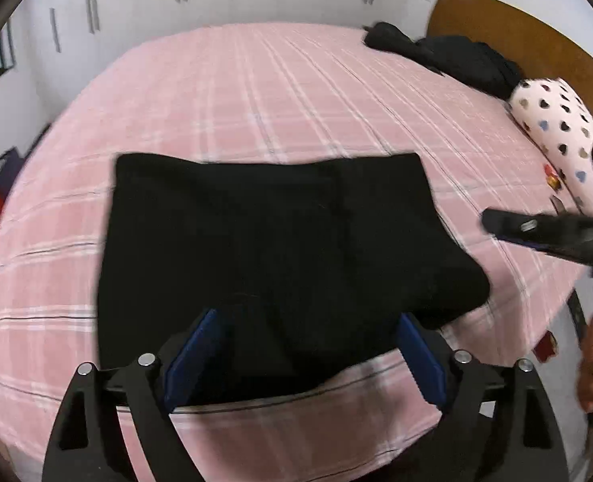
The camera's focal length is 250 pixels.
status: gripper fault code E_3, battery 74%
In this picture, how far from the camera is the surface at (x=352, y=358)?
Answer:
~15.4cm
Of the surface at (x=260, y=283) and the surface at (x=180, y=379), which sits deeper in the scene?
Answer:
The surface at (x=260, y=283)
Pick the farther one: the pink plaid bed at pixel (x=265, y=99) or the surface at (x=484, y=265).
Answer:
The pink plaid bed at pixel (x=265, y=99)
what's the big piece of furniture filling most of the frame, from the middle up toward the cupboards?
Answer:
It's a bed with a pink plaid cover.
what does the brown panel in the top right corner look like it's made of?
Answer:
Wood, by the look of it
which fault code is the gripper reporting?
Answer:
The gripper is reporting fault code E_3.
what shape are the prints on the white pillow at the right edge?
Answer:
The prints are heart shaped.
